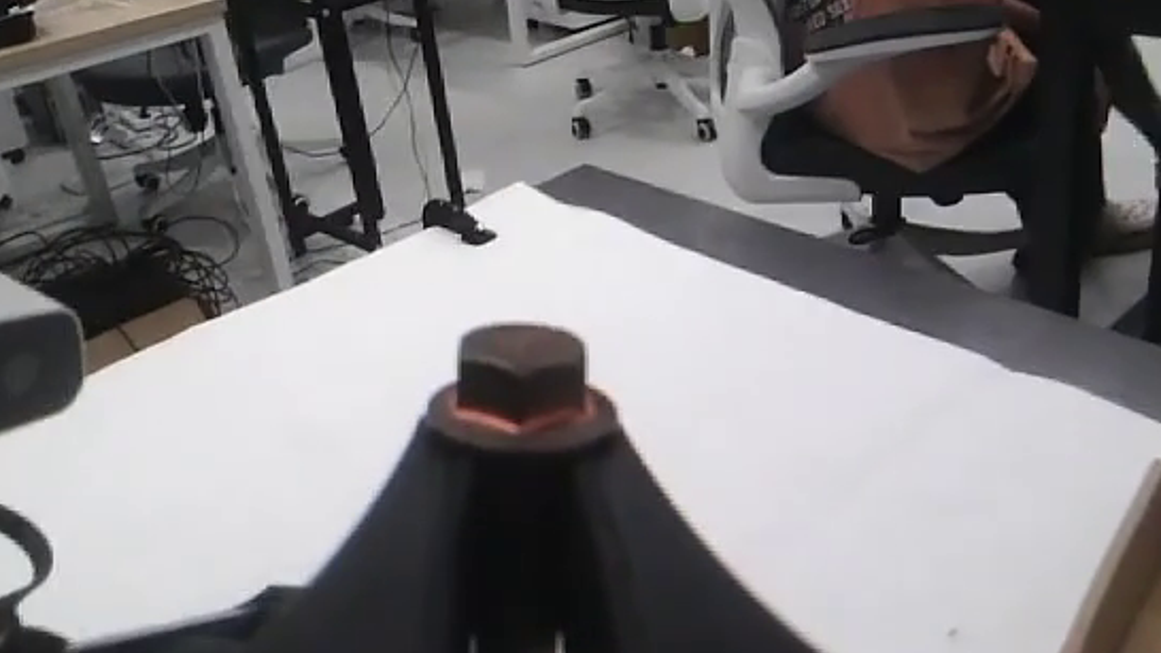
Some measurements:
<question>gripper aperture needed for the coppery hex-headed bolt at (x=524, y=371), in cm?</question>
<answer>1.4 centimetres.</answer>
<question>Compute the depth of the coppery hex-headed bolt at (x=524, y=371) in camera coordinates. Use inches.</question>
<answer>4.2 inches.</answer>
